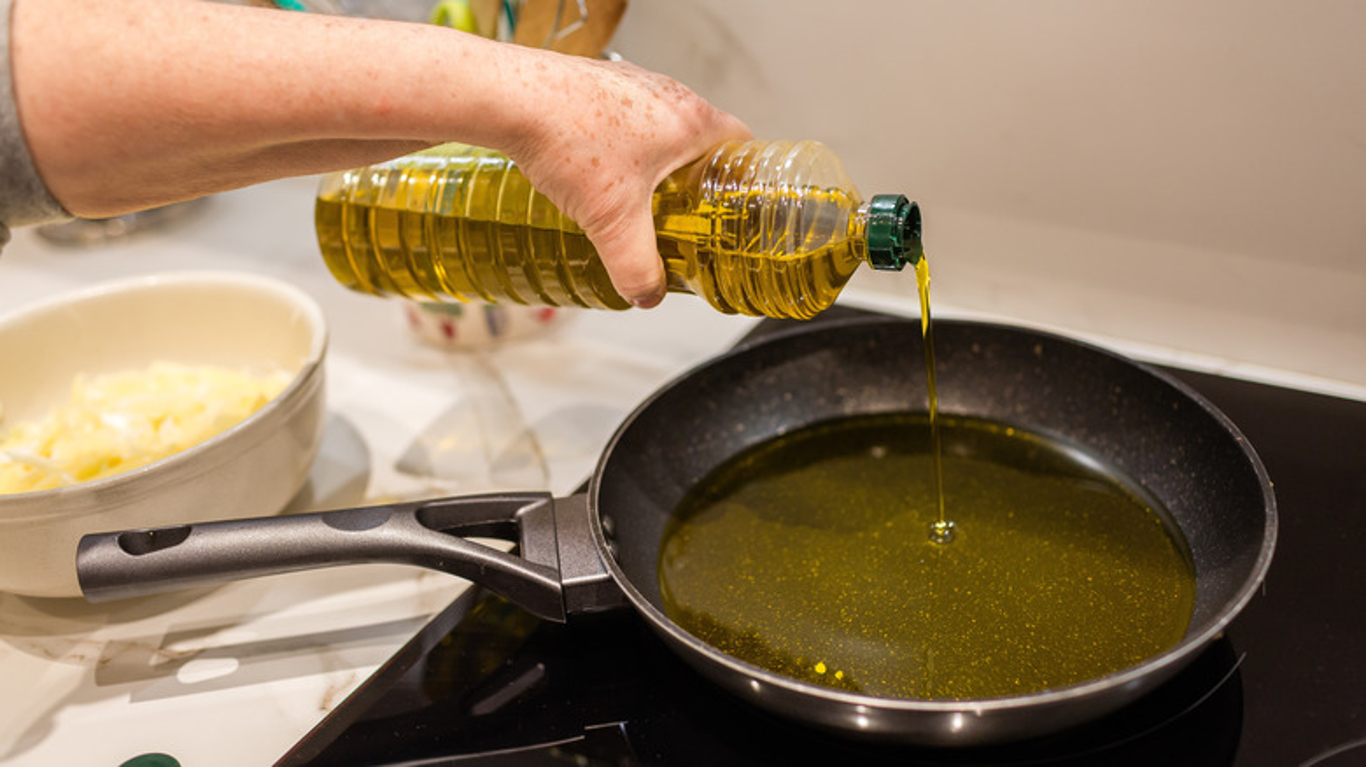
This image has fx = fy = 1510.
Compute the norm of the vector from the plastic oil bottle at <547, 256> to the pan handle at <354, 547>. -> 14.9 centimetres
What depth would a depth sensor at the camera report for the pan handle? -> 60.5 centimetres
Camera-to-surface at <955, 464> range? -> 72.5 centimetres
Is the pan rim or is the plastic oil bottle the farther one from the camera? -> The plastic oil bottle
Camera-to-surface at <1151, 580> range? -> 63.5 centimetres
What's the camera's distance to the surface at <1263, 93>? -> 71.9 centimetres
